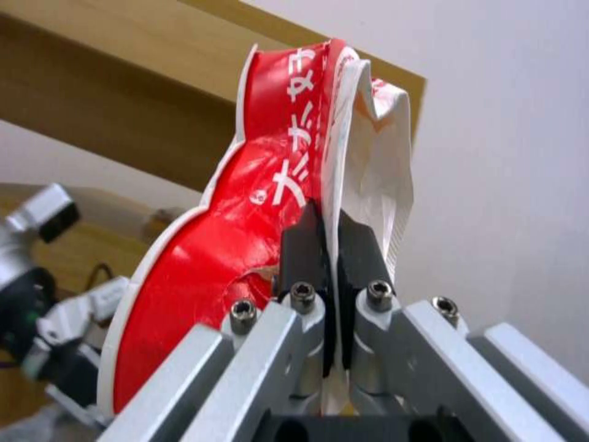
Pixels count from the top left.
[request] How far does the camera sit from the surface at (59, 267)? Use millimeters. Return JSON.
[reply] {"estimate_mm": 481}
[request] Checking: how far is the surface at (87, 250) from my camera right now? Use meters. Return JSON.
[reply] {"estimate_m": 0.483}
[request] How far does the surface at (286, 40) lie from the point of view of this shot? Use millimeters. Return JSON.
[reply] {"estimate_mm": 376}
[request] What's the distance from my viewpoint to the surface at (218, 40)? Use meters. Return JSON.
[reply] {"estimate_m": 0.372}
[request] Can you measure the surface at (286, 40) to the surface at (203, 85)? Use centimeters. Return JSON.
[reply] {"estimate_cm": 11.2}
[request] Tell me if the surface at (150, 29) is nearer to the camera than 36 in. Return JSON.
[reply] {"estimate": true}
